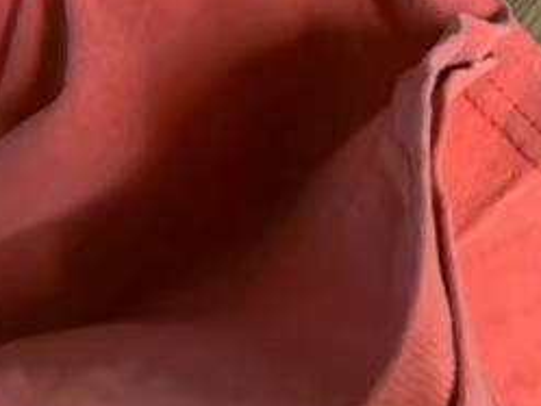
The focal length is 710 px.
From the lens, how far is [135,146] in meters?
0.161

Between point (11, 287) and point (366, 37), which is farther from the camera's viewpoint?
point (11, 287)

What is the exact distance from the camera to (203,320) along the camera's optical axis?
0.528 ft

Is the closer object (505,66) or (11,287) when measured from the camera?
(505,66)

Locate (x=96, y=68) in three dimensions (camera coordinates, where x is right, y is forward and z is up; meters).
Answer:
(-0.033, 0.156, 0.027)

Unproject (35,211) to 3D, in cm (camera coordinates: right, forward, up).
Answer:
(-4.9, 16.7, -0.2)

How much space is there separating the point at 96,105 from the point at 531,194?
9.3cm

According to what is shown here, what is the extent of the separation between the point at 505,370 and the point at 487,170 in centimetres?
4.8

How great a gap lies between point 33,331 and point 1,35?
0.214 feet

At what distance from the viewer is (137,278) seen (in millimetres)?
170

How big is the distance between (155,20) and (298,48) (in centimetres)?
2.9

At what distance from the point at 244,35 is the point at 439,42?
41mm

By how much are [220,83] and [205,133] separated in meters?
0.011

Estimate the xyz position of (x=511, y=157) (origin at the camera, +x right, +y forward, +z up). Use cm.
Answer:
(5.2, 14.6, 1.0)

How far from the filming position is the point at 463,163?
5.77 inches

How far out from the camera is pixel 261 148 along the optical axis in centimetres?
15.7

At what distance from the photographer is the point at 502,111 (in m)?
0.145

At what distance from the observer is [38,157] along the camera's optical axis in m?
0.162

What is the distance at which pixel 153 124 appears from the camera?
15.9 centimetres

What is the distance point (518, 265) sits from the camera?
5.95 inches

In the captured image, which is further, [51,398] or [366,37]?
[51,398]
